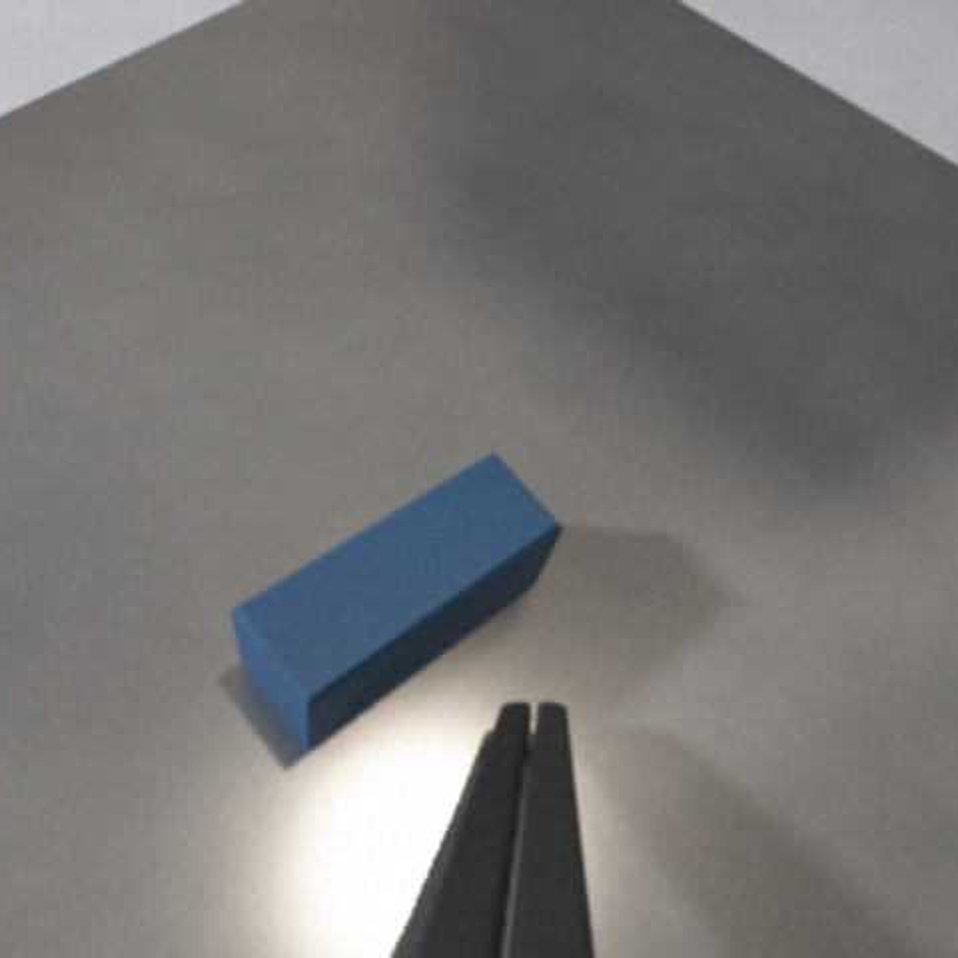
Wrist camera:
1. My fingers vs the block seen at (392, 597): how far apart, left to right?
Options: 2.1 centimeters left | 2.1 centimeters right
2.1 centimeters left
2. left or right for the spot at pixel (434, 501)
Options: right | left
left
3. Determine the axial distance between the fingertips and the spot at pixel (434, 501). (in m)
0.012 meters
